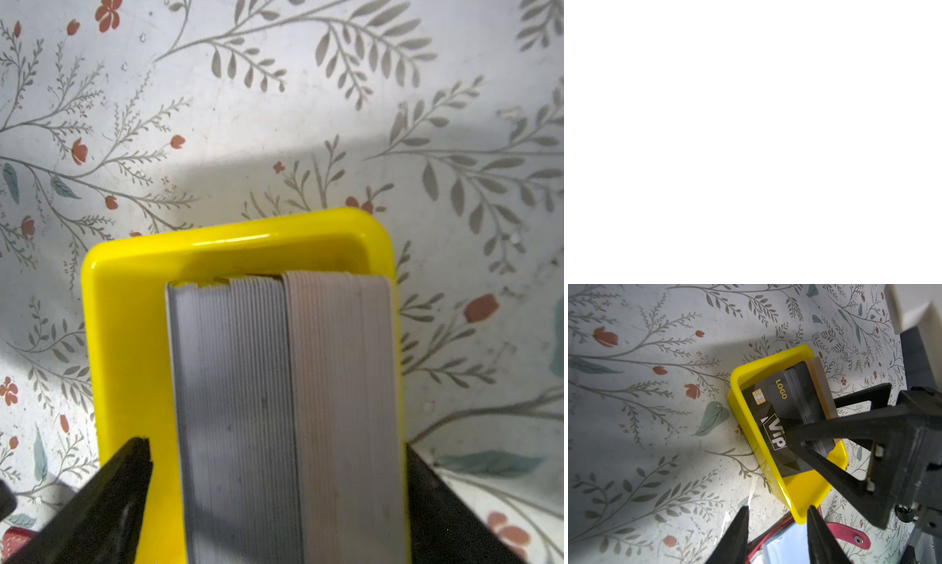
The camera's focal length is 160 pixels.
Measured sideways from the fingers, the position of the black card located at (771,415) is 0.3 centimetres left.
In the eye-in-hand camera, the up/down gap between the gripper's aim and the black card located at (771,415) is 3.3 centimetres up.
